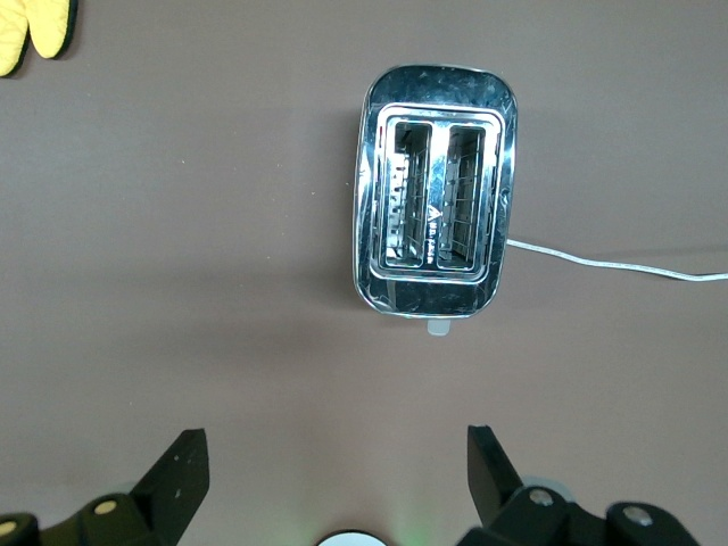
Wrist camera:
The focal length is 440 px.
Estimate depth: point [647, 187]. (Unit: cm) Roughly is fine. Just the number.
61
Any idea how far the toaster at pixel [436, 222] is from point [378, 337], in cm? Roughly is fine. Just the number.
25
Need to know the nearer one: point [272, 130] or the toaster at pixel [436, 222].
toaster at pixel [436, 222]
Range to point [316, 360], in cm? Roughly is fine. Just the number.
64
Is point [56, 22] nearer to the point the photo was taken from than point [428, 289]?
no
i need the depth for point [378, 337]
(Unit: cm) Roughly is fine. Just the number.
64
